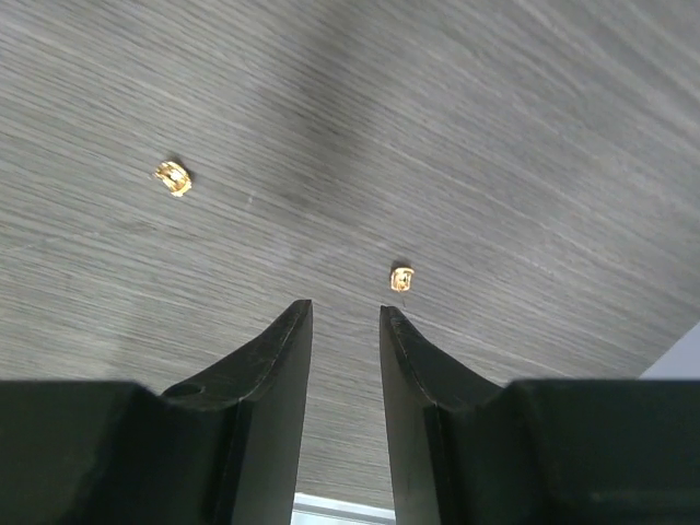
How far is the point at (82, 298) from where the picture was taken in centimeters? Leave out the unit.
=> 18.4
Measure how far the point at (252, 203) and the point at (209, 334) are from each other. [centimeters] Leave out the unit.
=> 7.1
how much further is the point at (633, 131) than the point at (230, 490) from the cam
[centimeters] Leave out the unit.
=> 11.9
